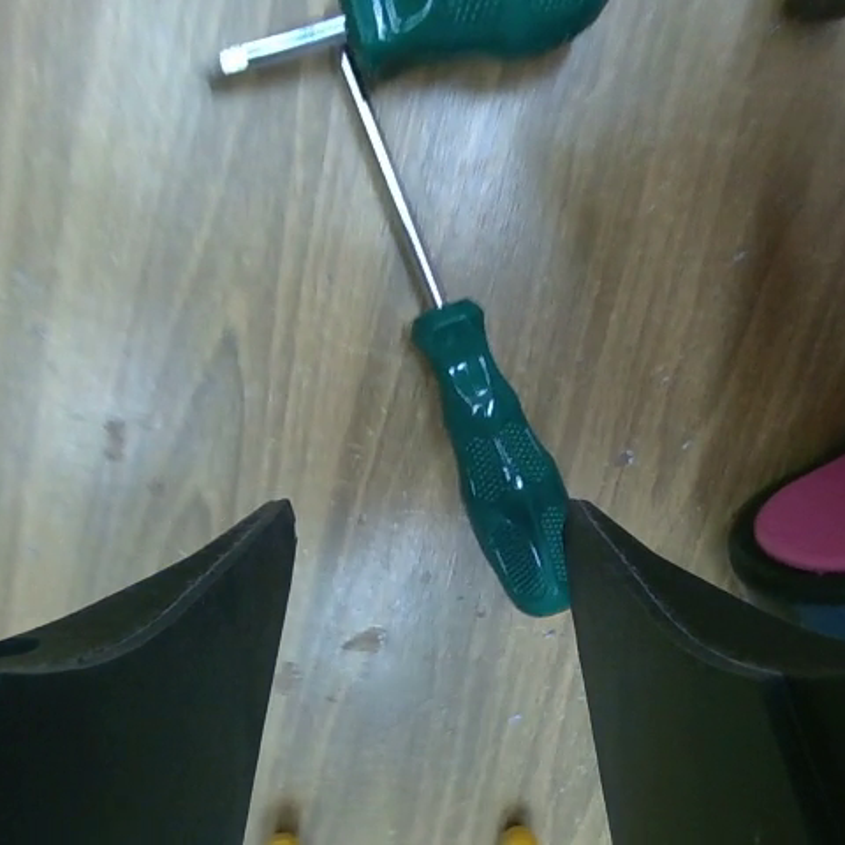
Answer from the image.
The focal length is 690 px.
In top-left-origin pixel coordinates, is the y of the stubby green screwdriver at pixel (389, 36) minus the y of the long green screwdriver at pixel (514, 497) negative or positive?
Negative
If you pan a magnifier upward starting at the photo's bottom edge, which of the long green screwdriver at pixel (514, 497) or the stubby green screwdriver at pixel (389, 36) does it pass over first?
The long green screwdriver
